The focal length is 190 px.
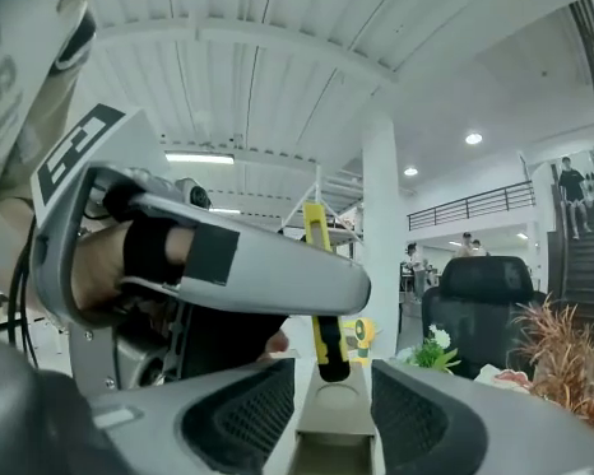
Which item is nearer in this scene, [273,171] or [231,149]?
[231,149]

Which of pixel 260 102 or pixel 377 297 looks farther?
pixel 260 102

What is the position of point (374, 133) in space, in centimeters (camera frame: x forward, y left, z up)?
(172.5, -71.8, 105.3)

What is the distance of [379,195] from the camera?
1621 millimetres

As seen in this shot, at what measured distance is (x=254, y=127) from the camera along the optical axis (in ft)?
8.211

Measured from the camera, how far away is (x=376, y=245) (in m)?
1.558

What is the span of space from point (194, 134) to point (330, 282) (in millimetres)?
3299

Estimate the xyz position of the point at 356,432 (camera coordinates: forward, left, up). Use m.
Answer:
(0.183, -0.073, -0.274)

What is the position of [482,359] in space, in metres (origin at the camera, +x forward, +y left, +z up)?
(0.412, -0.657, -0.427)

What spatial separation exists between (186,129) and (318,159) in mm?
2027

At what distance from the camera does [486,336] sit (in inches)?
17.07

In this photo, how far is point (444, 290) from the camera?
2.020 ft

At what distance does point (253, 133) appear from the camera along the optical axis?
262.0 centimetres

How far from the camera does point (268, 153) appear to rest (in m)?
3.106

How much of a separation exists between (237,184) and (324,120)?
260.4cm

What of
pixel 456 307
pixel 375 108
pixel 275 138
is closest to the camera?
pixel 456 307

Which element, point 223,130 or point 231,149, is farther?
point 231,149

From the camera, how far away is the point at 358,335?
0.540 meters

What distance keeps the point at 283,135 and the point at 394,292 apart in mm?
2474

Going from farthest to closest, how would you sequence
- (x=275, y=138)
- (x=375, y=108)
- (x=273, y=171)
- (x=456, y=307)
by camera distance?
(x=273, y=171)
(x=275, y=138)
(x=375, y=108)
(x=456, y=307)

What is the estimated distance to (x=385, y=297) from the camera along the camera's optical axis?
4.791ft

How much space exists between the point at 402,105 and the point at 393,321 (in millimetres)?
2007

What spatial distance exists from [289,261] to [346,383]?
374 millimetres
